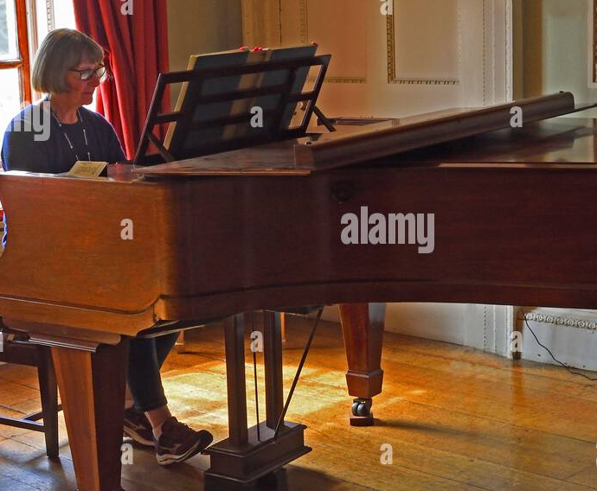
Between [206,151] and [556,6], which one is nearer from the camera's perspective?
[206,151]

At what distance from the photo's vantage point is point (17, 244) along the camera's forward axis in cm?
272

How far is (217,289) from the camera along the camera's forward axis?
8.04 feet

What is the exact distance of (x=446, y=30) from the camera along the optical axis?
4.52 metres

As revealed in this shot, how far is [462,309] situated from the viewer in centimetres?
453

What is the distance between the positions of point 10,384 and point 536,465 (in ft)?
6.34

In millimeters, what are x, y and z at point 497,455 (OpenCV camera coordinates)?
(558, 589, 3369)

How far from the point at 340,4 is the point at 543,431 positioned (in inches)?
81.3

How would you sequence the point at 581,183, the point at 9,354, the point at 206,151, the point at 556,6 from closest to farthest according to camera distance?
the point at 581,183
the point at 206,151
the point at 9,354
the point at 556,6

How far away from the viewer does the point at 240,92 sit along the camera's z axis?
9.01 feet

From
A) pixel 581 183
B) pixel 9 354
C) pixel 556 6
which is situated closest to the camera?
pixel 581 183

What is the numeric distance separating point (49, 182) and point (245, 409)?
2.70 feet

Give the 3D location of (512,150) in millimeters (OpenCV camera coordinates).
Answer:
(465, -206, 2620)

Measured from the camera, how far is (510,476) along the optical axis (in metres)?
3.20

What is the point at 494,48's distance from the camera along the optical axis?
4358mm

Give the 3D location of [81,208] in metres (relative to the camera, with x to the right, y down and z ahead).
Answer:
(-0.45, -0.08, 2.57)

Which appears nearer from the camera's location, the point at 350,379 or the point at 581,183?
the point at 581,183

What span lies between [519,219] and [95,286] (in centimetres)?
89

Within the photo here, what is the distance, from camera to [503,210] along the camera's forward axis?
2.37 metres

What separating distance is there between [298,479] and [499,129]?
112 cm

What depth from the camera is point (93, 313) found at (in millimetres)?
2591

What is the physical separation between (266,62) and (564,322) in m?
1.91

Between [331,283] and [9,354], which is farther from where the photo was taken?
[9,354]
